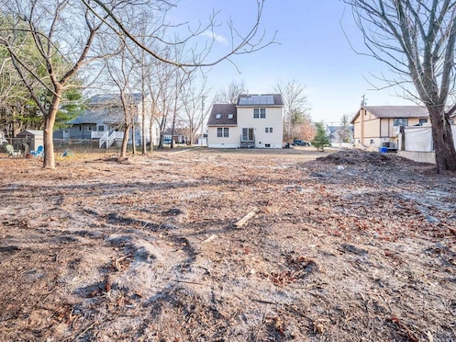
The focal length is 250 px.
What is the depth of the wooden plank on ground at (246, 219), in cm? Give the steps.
Endpoints: (235, 227), (257, 210)
Real size ~ 41.9 cm
Size in pixels = sqrt((257 - 235)**2 + (227 - 210)**2) = 28 px
Distance = focal length * real size / size in pixels = 250 * 41.9 / 28 = 374.1 cm
